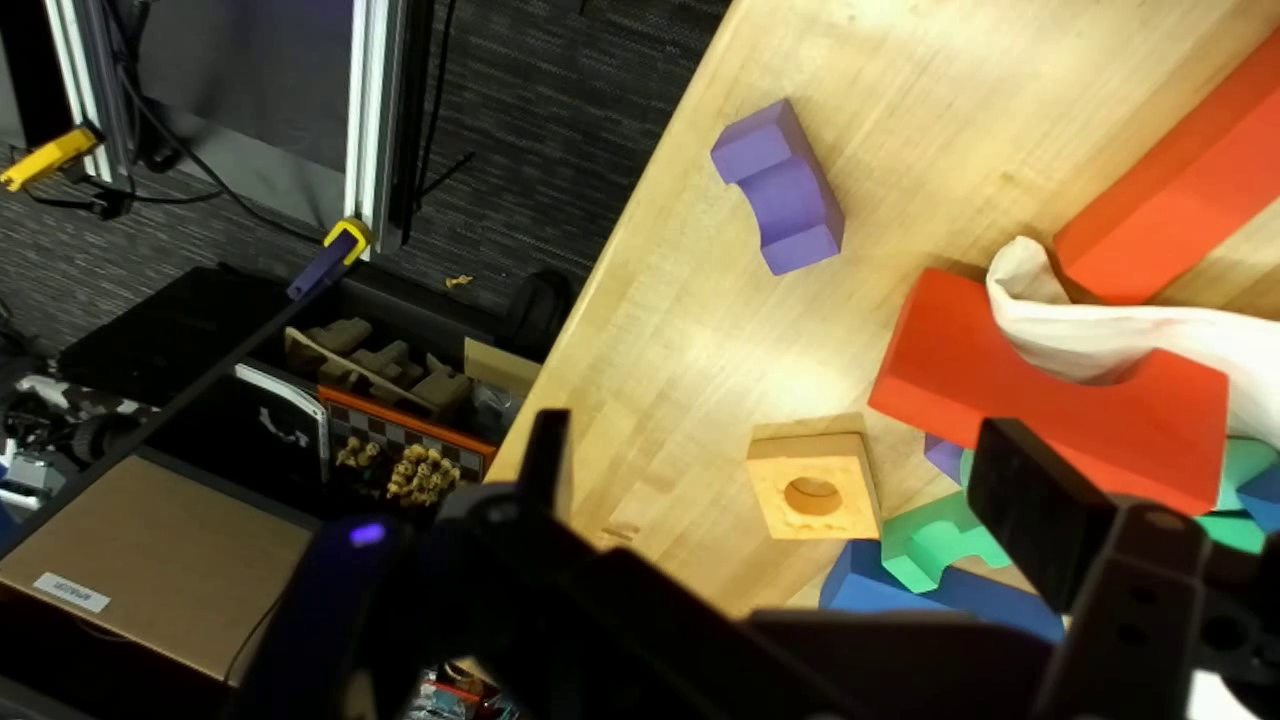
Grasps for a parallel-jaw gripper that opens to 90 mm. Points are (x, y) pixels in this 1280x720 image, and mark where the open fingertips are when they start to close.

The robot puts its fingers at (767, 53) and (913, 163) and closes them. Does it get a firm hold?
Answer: No

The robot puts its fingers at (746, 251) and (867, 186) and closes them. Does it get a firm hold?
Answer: Yes

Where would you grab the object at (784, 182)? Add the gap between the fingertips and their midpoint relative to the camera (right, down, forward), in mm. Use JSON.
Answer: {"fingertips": [[733, 203], [837, 159]], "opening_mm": 59, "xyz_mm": [75, -94, 386]}

